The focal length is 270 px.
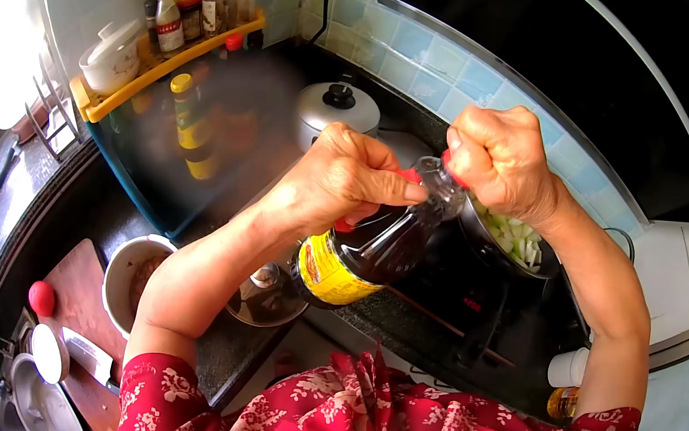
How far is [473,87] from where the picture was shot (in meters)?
0.566

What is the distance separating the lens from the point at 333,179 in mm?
168

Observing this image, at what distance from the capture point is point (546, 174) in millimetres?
148

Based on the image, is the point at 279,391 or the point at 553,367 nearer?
the point at 279,391

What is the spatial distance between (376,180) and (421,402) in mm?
195

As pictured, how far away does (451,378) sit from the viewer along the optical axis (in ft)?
1.545

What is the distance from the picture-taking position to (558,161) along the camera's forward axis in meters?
0.541

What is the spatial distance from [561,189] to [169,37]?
0.550 m

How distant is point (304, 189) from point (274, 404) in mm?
176

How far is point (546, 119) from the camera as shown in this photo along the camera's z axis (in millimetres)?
494

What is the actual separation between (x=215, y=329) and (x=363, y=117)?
1.758 ft

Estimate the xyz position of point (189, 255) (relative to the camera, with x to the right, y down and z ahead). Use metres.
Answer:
(-0.132, 0.035, 0.205)

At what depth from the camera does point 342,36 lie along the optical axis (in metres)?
0.671

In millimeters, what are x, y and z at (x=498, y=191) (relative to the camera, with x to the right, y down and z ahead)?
(95, -14, 149)

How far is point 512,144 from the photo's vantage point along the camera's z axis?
0.134 m

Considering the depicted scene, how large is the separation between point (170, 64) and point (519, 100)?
71.8 cm

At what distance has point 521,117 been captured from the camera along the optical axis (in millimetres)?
140

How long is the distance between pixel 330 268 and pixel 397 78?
62.0 centimetres

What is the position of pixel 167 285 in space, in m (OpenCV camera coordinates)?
(-0.158, 0.064, 0.201)
